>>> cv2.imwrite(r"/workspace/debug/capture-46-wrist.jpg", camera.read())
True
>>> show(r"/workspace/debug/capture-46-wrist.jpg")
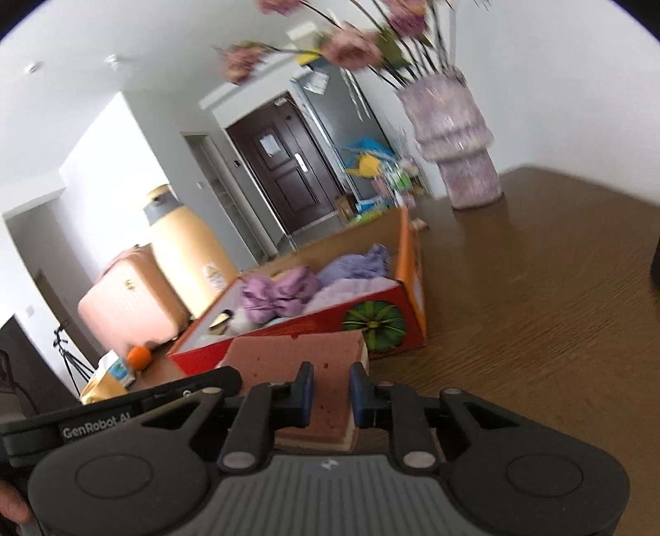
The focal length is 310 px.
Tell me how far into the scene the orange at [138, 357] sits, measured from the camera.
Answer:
About 599 mm.
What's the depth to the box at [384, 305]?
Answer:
Around 246 mm.
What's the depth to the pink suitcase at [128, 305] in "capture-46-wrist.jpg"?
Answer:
Around 610 mm.
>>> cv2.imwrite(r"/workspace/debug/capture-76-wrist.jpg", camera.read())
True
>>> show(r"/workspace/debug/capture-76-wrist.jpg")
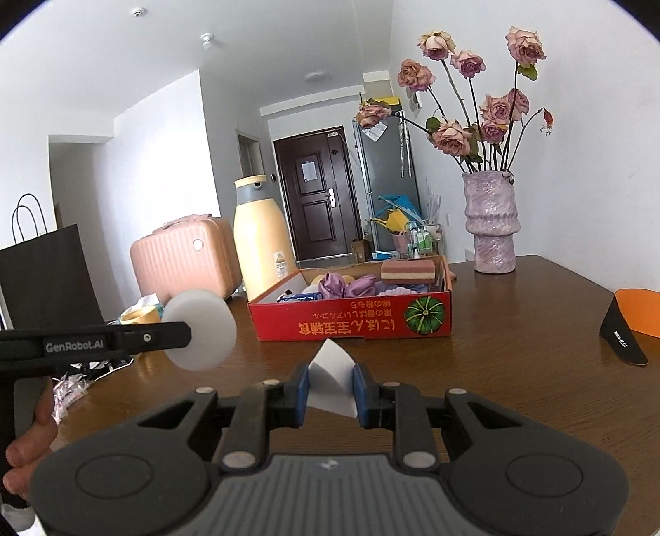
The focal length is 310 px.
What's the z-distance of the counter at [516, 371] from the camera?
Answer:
About 302 mm.
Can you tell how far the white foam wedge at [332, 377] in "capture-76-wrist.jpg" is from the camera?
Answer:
120 mm.
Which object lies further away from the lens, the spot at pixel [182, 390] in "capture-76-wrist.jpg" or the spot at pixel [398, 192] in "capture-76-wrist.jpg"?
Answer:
The spot at pixel [398, 192] in "capture-76-wrist.jpg".
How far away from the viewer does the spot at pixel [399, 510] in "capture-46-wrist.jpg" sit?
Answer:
41 mm.
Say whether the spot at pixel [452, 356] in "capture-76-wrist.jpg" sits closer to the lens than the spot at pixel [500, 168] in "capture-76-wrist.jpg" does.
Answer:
Yes.
